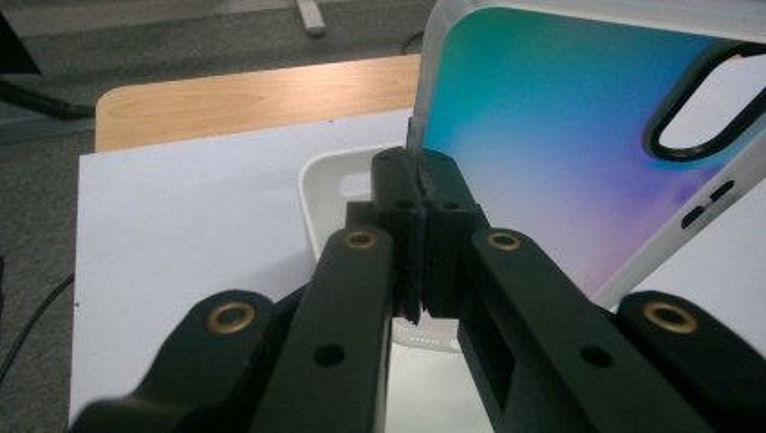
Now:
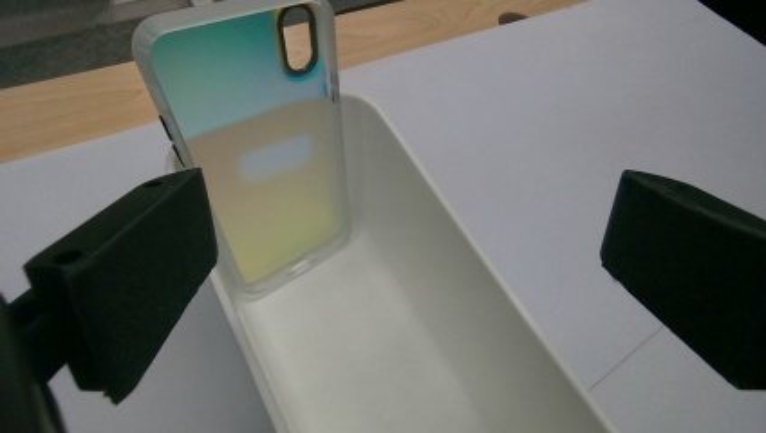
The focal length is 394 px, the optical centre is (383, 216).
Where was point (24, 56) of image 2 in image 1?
[152, 34]
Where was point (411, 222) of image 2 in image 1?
hidden
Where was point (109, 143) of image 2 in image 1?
[234, 140]
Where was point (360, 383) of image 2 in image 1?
[400, 379]
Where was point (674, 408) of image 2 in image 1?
out of view
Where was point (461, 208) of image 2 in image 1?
hidden
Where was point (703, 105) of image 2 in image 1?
out of view
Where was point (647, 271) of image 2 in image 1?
on the gripper
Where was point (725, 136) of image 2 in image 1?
out of view
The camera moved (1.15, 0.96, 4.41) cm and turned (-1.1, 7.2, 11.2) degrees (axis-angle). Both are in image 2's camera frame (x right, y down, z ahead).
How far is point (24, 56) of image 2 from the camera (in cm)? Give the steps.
Same point in image 1: (152, 34)
Lens distortion: small
Corrected for the turn = (152, 34) rotated by (1.1, -7.2, -11.2) degrees = (41, 66)
Disparity in x = 41 − 24 = 17 px
Pixels from centre = 41 − 383 = -342 px
Depth = (focal length × move right − pixels from centre × move ahead) ÷ disparity = (394 × 1.15 − (-342) × 4.41) ÷ 17 = (453.1 − (-1508.22)) ÷ 17 = 1961.32 ÷ 17 = 115.4 cm
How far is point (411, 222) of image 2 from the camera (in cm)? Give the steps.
Same point in image 1: hidden, so can't triangulate
Estimated depth ≈ 19.5 cm
